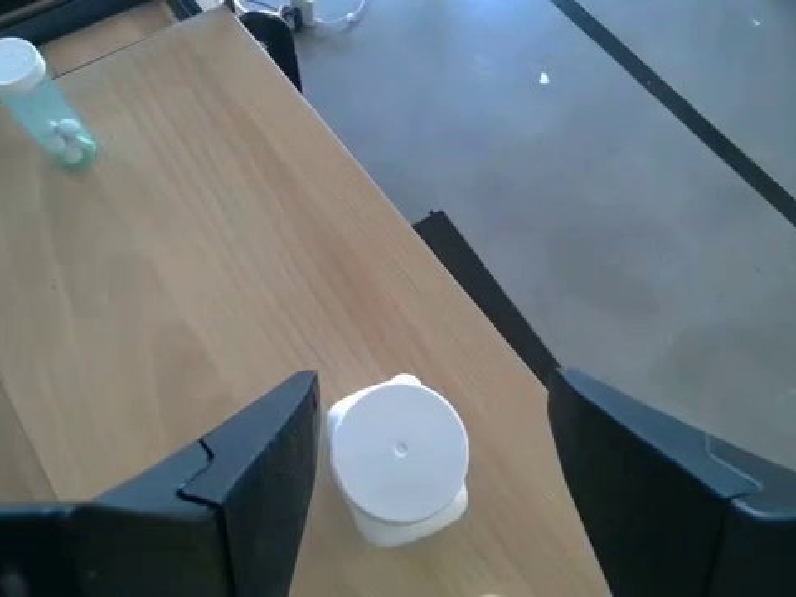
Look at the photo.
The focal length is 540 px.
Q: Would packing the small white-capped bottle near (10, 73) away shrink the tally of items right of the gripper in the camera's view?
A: No
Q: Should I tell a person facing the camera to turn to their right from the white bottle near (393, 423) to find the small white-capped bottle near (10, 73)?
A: Yes
